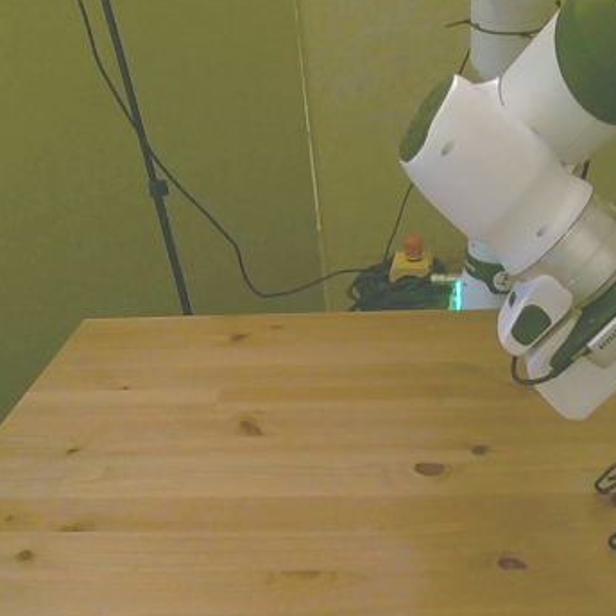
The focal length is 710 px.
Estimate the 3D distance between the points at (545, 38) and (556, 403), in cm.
26.9
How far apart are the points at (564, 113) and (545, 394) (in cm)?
20.9
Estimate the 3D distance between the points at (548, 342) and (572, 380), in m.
0.04
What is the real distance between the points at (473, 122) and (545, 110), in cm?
6.6
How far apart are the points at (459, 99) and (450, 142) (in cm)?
3.2
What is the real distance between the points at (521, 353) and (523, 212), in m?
0.11
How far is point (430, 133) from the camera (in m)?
0.48
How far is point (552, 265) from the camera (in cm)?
50.0
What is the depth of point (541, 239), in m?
0.49
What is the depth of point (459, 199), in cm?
49.3
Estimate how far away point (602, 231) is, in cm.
49.5
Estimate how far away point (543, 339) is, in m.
0.53
